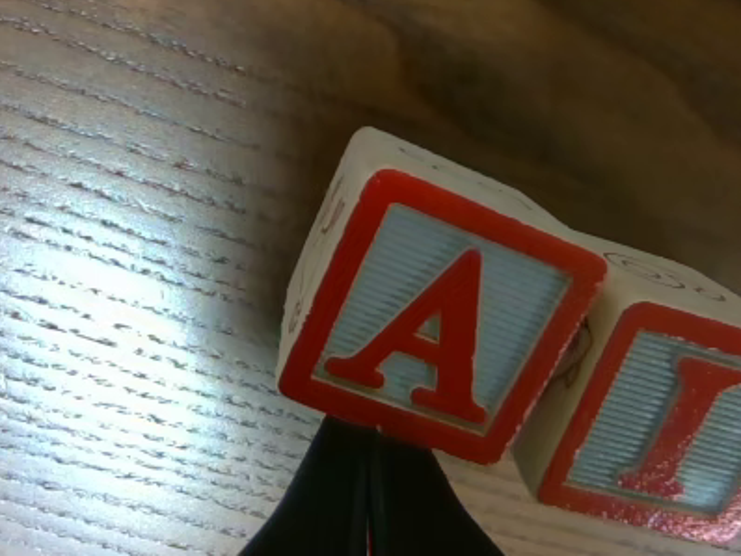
Input: How big is the gap between the gripper tips and the block at pixel (x=673, y=410)? (in m)
Output: 0.046 m.
